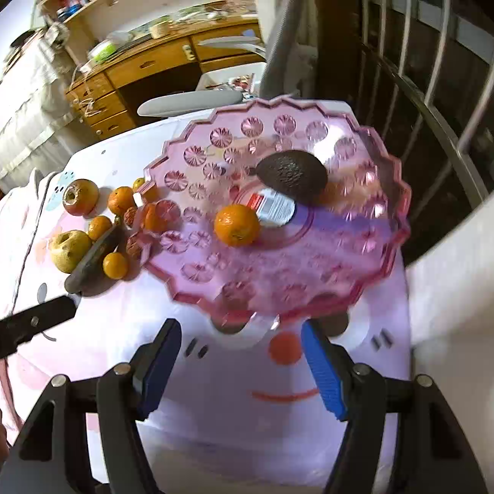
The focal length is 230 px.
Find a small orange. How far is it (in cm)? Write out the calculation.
Pixel: (236, 222)
Endpoints: (214, 225), (259, 225)
Apparent span = 259 - 214 = 45 px
Actual span ≈ 4.4 cm
Depth = focal length × actual span / apparent span = 230 × 4.4 / 45 = 22.5 cm
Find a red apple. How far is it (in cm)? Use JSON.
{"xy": [80, 196], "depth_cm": 30.0}
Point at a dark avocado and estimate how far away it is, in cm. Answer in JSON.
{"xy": [296, 174], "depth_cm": 22.1}
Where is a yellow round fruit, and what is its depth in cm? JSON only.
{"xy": [99, 225], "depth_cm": 27.7}
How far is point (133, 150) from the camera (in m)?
0.377
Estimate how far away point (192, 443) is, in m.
0.188
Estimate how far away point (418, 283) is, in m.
0.177
